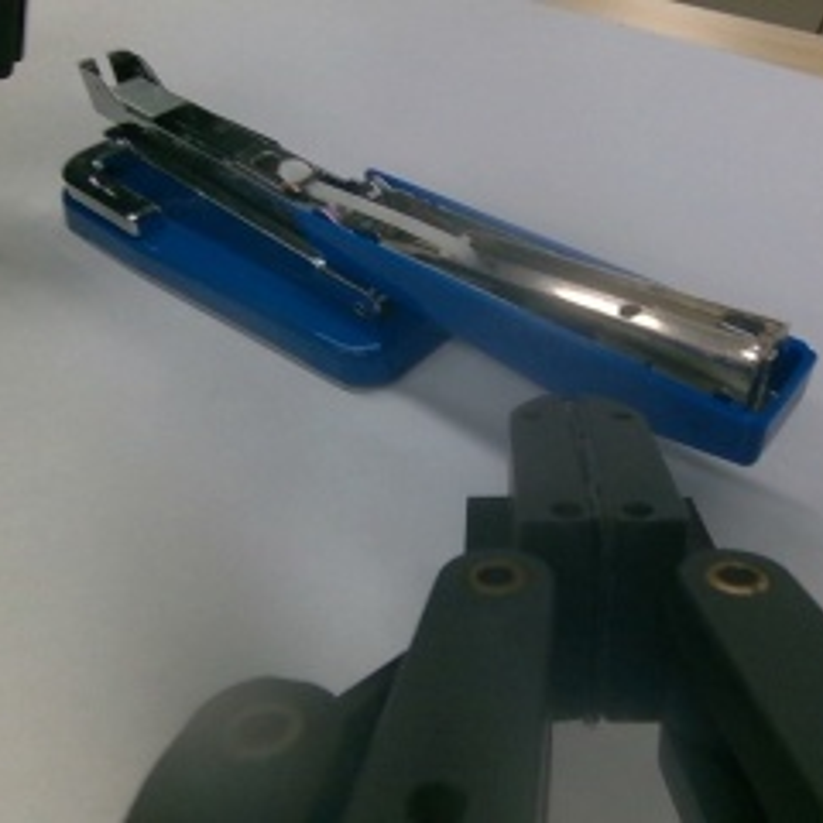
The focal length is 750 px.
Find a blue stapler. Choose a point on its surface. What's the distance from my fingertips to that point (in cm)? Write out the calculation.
Where the fingertips would meet: pixel (561, 453), depth ~ 11.2 cm
Blue stapler: pixel (361, 269), depth ~ 16.8 cm
Forward = object depth - fingertip depth = 16.8 - 11.2 = 5.6 cm
Right of the fingertips ~ -4.1 cm
Down from the fingertips ~ -3.8 cm
Total distance = sqrt(forward**2 + right**2 + down**2) = sqrt(5.6**2 + (-4.1)**2 + (-3.8)**2) = 7.9 cm
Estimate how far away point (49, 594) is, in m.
0.14
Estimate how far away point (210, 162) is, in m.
0.19
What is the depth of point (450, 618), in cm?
6.2
